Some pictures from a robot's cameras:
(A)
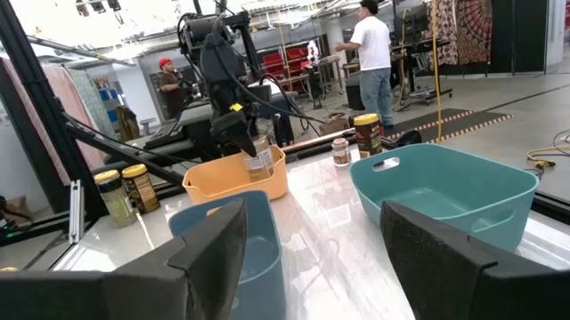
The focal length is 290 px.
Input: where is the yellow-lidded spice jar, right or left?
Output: Left
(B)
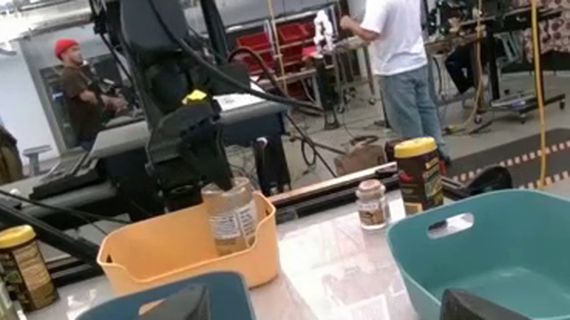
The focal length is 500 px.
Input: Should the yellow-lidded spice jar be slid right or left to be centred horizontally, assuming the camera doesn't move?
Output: Right
